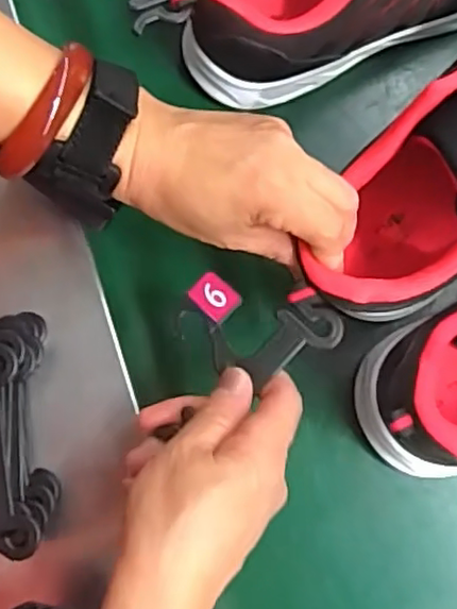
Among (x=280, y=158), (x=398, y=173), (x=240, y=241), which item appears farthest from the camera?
(x=398, y=173)

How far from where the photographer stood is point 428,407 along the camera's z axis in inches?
12.21

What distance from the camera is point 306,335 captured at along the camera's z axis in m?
0.339

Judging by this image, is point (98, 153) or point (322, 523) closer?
point (98, 153)

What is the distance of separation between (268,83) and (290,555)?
27.2 cm

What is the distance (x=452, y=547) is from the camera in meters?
0.381

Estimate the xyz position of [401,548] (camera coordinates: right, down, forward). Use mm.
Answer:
(96, 135, 382)

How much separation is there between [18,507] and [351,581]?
0.183 meters

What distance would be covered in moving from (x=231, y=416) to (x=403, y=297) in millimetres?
102

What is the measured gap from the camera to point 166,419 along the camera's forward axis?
1.077 ft

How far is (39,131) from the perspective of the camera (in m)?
0.292

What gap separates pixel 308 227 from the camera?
305 mm

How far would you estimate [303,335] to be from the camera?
0.339 metres

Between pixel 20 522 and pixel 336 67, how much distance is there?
1.025ft

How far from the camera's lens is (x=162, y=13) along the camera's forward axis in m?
0.351

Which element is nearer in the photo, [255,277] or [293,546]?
[293,546]

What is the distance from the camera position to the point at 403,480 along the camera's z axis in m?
0.385

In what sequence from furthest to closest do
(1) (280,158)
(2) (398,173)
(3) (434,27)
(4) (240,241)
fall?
(3) (434,27) > (2) (398,173) > (4) (240,241) > (1) (280,158)

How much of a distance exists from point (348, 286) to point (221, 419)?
89 mm

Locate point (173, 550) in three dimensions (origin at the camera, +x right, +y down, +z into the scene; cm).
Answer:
(-2.2, 9.6, 27.1)

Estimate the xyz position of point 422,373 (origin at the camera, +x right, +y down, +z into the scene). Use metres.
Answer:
(0.090, 0.031, 0.314)

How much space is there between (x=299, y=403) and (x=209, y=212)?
0.101 meters

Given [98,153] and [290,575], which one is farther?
[290,575]
